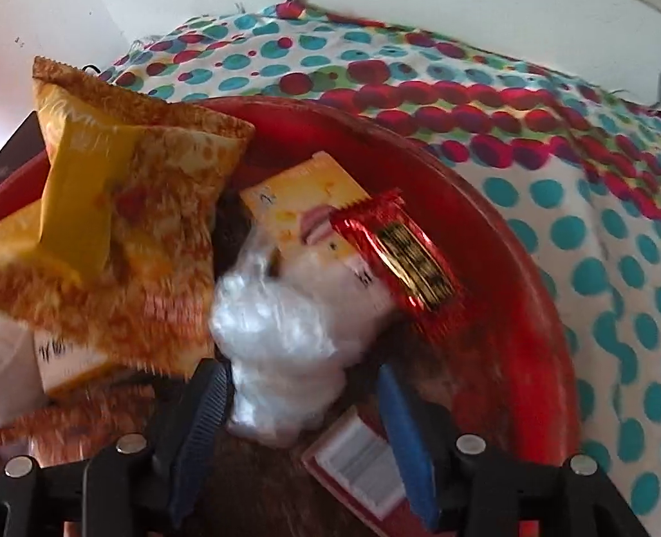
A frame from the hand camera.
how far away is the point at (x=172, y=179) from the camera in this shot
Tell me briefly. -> Somewhere near 0.149 m.
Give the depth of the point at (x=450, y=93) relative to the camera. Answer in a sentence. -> I'd estimate 0.278 m.
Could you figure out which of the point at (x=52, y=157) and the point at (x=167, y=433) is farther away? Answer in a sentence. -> It would be the point at (x=52, y=157).
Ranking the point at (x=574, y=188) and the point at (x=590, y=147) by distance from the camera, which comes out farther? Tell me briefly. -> Probably the point at (x=590, y=147).
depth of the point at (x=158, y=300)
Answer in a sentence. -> That's 0.139 m.
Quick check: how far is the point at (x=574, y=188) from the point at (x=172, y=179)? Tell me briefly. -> Estimated: 0.232 m.
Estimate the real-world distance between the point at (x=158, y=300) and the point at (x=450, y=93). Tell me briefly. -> roughly 0.258 m
